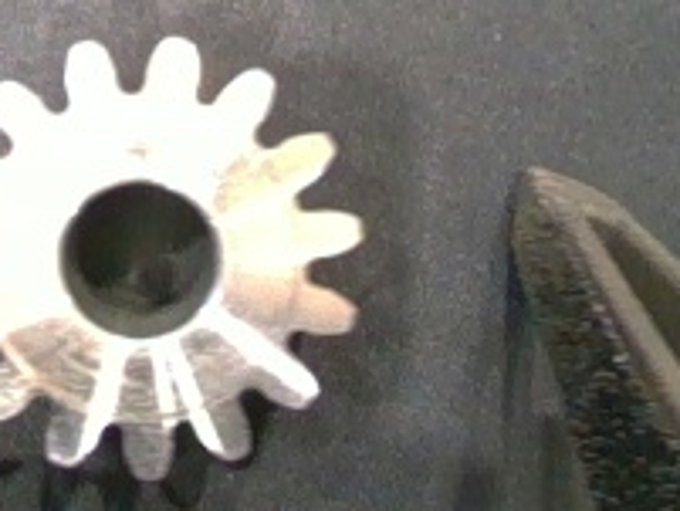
Between pixel [448, 8] and pixel [221, 448], the greater distance from the camera belongs to pixel [448, 8].
Of pixel [478, 214] and pixel [194, 353], the more distant from the viewpoint is pixel [478, 214].
Looking through the camera, pixel [617, 126] is about 0.14 meters away.
